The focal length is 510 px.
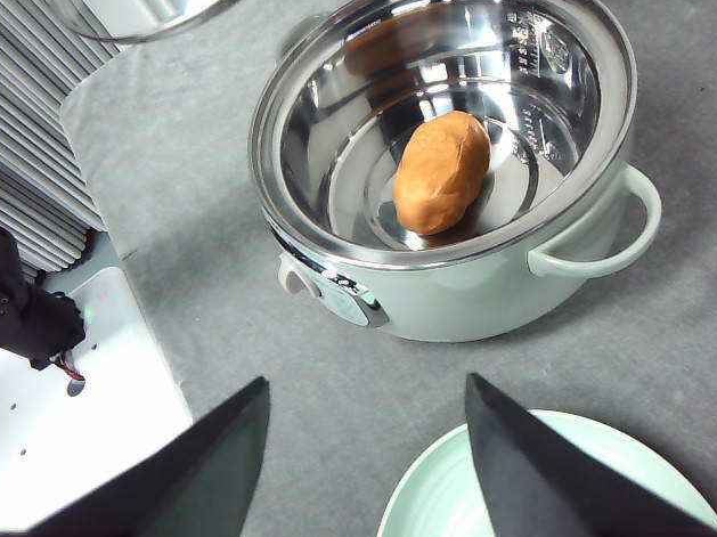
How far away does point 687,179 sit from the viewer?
0.384m

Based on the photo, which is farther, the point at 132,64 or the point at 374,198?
the point at 132,64

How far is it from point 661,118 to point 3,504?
25.25 inches

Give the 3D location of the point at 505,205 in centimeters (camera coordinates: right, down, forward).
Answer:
(11.0, -4.7, 38.5)

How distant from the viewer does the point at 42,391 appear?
485 millimetres

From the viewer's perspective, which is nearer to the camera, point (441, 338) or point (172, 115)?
point (441, 338)

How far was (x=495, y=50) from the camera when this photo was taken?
380 millimetres

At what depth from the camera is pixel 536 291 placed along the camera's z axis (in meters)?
0.303

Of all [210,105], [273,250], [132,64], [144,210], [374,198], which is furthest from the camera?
[132,64]

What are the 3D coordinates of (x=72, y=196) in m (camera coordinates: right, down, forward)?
(-0.860, -0.216, 1.572)

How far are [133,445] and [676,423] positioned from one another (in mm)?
401

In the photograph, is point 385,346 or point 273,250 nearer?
point 385,346

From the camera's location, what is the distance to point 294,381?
1.351ft

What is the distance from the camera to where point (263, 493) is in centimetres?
37.9

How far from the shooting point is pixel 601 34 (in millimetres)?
302

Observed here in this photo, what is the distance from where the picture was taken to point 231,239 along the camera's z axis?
499 mm

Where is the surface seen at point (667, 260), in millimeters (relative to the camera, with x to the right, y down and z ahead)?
(218, -6, 362)

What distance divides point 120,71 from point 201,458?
73.4cm

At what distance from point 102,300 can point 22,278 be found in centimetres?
8.5

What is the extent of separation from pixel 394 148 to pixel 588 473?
0.377 m

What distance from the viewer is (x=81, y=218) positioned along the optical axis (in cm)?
162.9

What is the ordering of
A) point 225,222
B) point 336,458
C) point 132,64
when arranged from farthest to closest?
1. point 132,64
2. point 225,222
3. point 336,458

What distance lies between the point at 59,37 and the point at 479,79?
130.7cm
